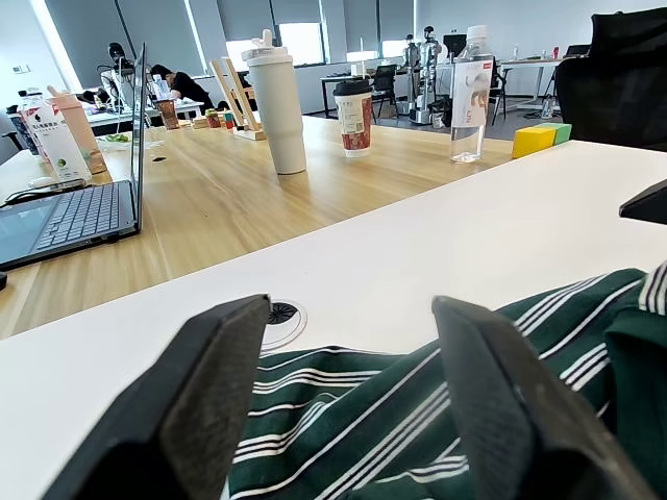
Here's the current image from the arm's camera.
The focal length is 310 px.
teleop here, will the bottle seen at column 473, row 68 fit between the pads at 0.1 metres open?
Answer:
Yes.
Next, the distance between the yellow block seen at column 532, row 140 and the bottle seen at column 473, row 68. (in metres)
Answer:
About 0.15 metres.
